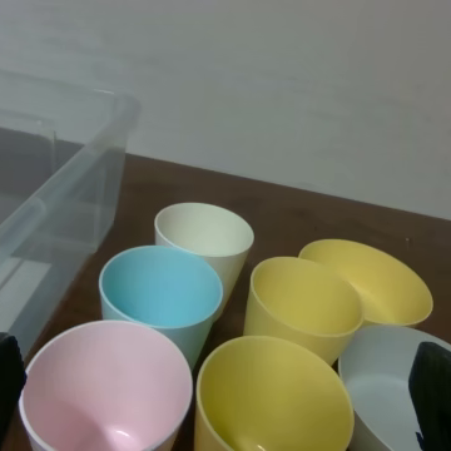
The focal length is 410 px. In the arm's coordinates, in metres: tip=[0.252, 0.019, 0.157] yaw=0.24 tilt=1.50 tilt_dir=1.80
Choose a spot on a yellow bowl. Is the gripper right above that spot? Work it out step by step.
Yellow bowl: at (305, 305)
Where the gripper would land: below the image
Offset right in the image ≈ 0.086 m
Offset up in the image ≈ 0.177 m
Image right, in the arm's axes = (cos(yaw), sin(yaw)) = (cos(0.24), sin(0.24)) = (0.971, 0.238)
Image up, in the arm's axes = (-sin(yaw), cos(yaw)) = (-0.238, 0.971)
Move = offset right * image right + offset up * image up = 0.086 * (0.971, 0.238) + 0.177 * (-0.238, 0.971) = (0.041, 0.192) m
Goal = tip + move = (0.252, 0.019) + (0.041, 0.192) = (0.293, 0.211) m
Length of the move = sqrt(0.041^2 + 0.192^2) = 0.196 m
Lined up (within 0.02 m)? 0.196 >= 0.02, so no
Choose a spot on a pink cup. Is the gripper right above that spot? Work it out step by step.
Pink cup: at (107, 392)
Where the gripper would land: below the image
Offset right in the image ≈ -0.045 m
Offset up in the image ≈ 0.092 m
Image right, in the arm's axes = (cos(yaw), sin(yaw)) = (cos(0.24), sin(0.24)) = (0.971, 0.238)
Image up, in the arm's axes = (-sin(yaw), cos(yaw)) = (-0.238, 0.971)
Move = offset right * image right + offset up * image up = -0.045 * (0.971, 0.238) + 0.092 * (-0.238, 0.971) = (-0.066, 0.079) m
Goal = tip + move = (0.252, 0.019) + (-0.066, 0.079) = (0.186, 0.098) m
Length of the move = sqrt((-0.066)^2 + 0.079^2) = 0.103 m
Lined up (within 0.02 m)? 0.103 >= 0.02, so no
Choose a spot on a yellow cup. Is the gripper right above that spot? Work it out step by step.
Yellow cup: at (391, 287)
Where the gripper would land: below the image
Offset right in the image ≈ 0.194 m
Offset up in the image ≈ 0.252 m
Image right, in the arm's axes = (cos(yaw), sin(yaw)) = (cos(0.24), sin(0.24)) = (0.971, 0.238)
Image up, in the arm's axes = (-sin(yaw), cos(yaw)) = (-0.238, 0.971)
Move = offset right * image right + offset up * image up = 0.194 * (0.971, 0.238) + 0.252 * (-0.238, 0.971) = (0.128, 0.291) m
Goal = tip + move = (0.252, 0.019) + (0.128, 0.291) = (0.380, 0.310) m
Length of the move = sqrt(0.128^2 + 0.291^2) = 0.318 m
Lined up (within 0.02 m)? 0.318 >= 0.02, so no
